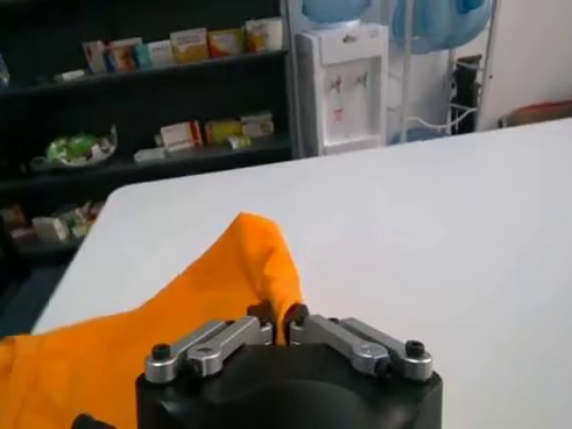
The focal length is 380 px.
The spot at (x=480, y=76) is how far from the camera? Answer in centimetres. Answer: 175.2
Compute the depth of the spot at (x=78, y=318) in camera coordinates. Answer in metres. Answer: 0.362
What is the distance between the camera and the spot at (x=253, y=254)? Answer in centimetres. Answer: 26.0
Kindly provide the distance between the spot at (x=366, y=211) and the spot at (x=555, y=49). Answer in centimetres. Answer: 207.8
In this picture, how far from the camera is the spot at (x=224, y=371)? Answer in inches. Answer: 6.2
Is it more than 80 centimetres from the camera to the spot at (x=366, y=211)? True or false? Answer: False
